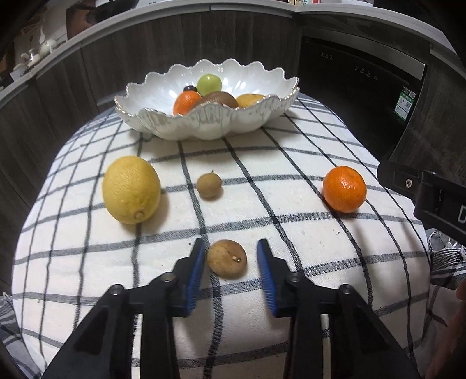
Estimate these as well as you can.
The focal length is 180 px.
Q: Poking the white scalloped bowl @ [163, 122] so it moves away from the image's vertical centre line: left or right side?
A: Right
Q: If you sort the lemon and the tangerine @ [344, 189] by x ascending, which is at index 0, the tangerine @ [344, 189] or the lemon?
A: The lemon
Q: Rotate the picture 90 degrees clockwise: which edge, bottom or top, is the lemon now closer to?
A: Top
